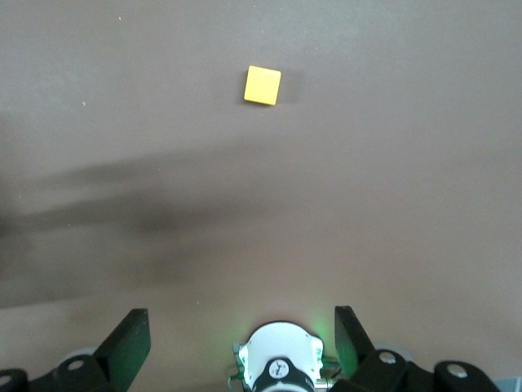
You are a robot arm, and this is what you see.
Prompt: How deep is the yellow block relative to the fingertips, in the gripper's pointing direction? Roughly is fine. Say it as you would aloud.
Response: thirty-six centimetres

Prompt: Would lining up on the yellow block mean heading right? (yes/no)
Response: yes

